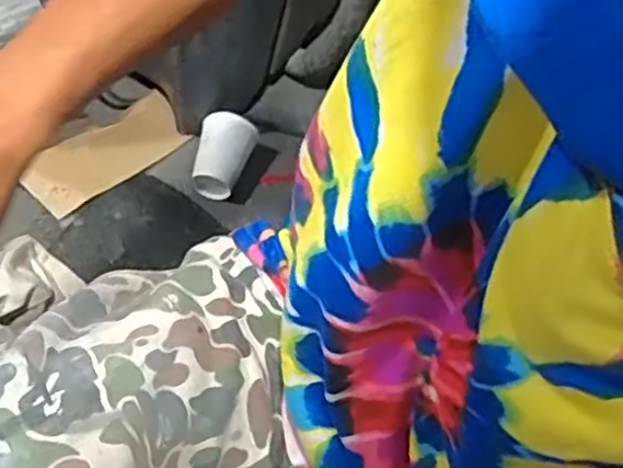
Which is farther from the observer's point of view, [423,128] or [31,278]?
[31,278]

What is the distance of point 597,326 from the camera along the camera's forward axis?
8.94 inches

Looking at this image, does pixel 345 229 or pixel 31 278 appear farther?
pixel 31 278

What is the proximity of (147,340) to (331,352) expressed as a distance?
4.35 inches

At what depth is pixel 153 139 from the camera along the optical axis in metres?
0.991

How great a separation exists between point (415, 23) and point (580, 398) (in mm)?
135

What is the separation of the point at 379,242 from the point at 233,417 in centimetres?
18.0

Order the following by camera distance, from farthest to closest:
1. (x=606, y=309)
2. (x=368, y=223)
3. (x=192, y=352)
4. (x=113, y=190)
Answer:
(x=113, y=190) > (x=192, y=352) > (x=368, y=223) > (x=606, y=309)

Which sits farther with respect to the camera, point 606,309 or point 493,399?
point 493,399

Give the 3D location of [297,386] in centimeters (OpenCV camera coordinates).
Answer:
(-0.8, 8.4, 40.5)

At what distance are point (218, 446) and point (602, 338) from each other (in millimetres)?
256

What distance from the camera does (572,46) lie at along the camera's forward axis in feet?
0.660

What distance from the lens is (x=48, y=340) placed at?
1.283 feet

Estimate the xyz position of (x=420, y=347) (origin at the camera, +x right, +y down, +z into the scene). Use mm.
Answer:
(50, 54, 358)

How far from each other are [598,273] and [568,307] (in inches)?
0.53

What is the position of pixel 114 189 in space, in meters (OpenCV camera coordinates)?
(-0.248, -0.058, 0.916)

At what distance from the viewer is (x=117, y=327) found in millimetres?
417

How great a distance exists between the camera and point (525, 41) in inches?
7.97

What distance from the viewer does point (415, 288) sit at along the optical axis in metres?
0.335

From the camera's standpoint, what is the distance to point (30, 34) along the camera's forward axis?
1.269 feet

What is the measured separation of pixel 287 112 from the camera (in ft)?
3.508

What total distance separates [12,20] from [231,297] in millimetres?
471

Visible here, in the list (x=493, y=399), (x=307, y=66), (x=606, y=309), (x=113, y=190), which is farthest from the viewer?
(x=307, y=66)
